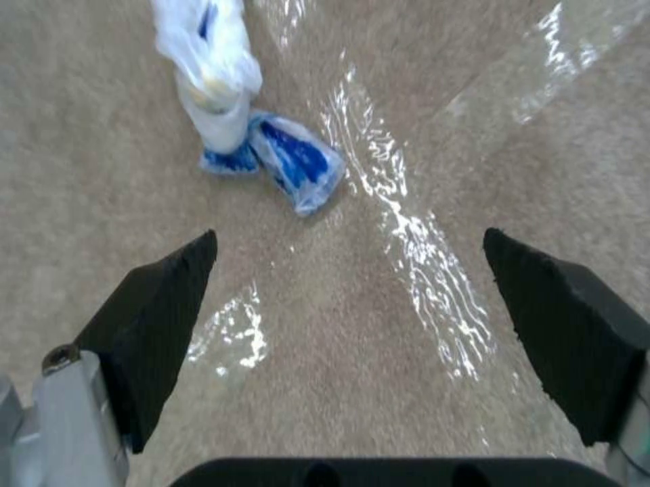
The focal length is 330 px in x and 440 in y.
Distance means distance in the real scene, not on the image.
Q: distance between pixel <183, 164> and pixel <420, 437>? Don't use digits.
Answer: Two hundred thirty-four millimetres
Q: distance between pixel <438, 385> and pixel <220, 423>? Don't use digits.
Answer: One hundred sixty-two millimetres
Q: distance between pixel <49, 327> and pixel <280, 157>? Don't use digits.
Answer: Two hundred eleven millimetres
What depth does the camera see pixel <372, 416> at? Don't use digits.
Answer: Two hundred thirty-eight millimetres
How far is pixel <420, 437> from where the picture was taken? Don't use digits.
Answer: Two hundred thirty-five millimetres
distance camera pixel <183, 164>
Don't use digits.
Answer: Two hundred fifty-two millimetres
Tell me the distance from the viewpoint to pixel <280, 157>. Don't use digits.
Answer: Two hundred twenty-nine millimetres
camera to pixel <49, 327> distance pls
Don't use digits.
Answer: Two hundred fifty-seven millimetres
